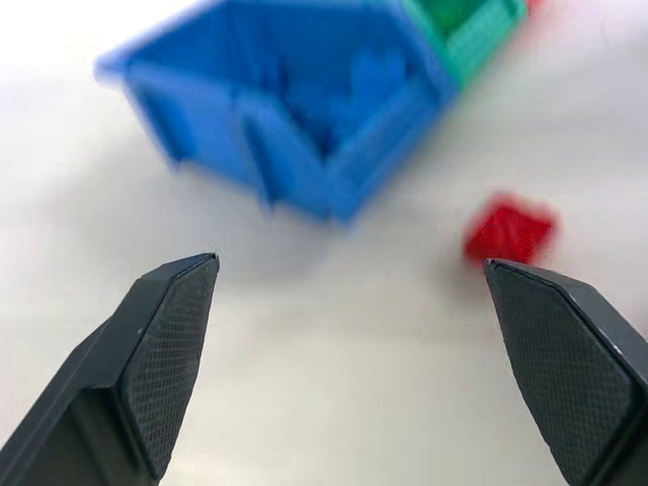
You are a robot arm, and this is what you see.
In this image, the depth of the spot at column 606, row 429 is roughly 6.1 cm.
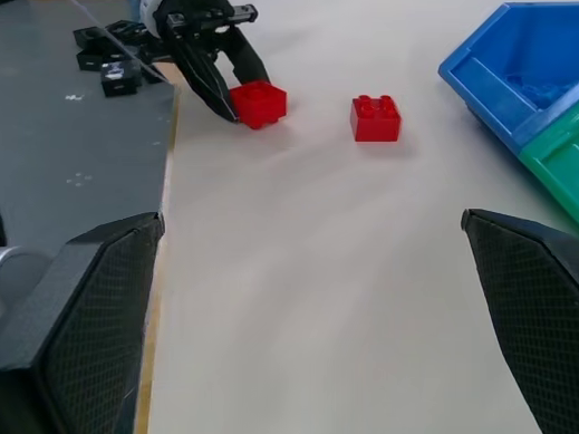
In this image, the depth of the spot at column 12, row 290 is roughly 35.1 cm.
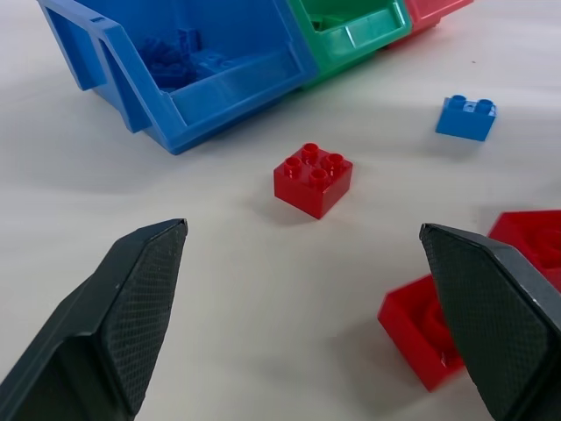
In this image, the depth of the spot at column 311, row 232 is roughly 17.4 cm.
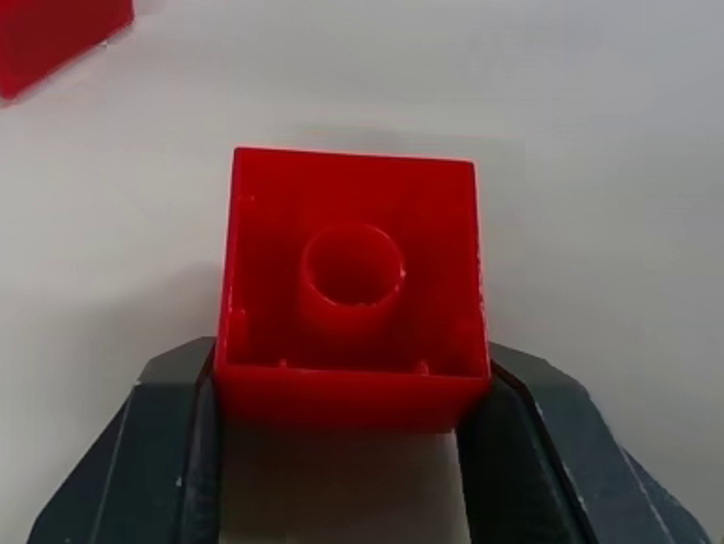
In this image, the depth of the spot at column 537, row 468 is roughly 7.3 cm.
